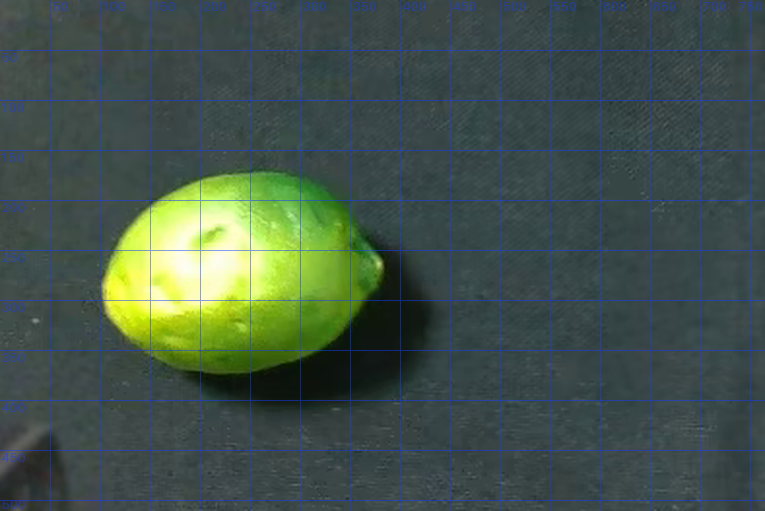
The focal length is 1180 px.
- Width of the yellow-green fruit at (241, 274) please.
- 2.9 inches
